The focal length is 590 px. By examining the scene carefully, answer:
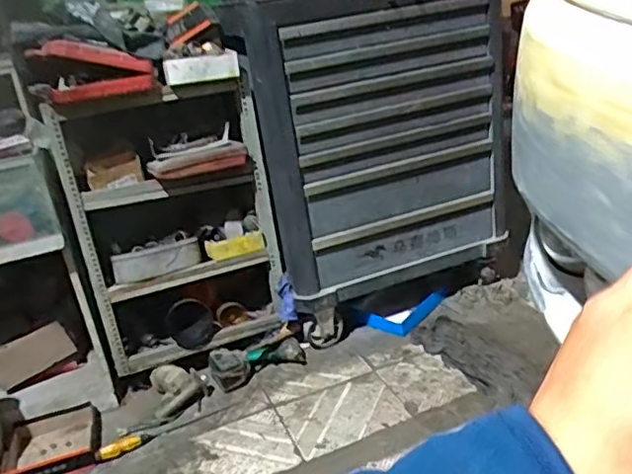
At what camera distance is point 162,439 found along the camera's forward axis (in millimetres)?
1637

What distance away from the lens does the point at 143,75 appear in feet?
5.13

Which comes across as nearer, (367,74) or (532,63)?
(532,63)

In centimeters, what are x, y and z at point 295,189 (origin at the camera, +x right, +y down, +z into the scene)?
(-6.0, -14.2, 173.7)

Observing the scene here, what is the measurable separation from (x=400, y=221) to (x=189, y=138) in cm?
71.4

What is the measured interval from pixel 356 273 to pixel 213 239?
47.0 centimetres

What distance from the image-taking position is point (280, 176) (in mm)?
1752

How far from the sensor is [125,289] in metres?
1.73

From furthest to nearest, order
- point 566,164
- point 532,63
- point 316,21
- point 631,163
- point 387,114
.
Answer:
point 387,114
point 316,21
point 532,63
point 566,164
point 631,163

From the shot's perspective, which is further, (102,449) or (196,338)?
(196,338)

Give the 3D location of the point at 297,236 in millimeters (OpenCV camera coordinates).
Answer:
(-56, -2, 1808)

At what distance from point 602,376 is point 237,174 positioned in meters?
1.59

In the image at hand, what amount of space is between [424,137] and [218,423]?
1064 millimetres

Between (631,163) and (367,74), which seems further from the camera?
(367,74)

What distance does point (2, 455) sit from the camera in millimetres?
1709

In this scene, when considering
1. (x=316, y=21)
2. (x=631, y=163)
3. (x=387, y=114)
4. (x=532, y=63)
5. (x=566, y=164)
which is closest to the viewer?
(x=631, y=163)

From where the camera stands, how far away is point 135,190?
1685mm

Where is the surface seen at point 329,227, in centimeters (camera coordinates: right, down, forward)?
(4.1, -2.9, 181.5)

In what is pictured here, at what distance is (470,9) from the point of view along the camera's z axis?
5.556ft

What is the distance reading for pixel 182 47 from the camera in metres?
1.61

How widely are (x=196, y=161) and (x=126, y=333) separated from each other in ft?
1.95

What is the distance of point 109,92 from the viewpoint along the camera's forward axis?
4.961 ft

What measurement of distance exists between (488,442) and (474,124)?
1725 millimetres
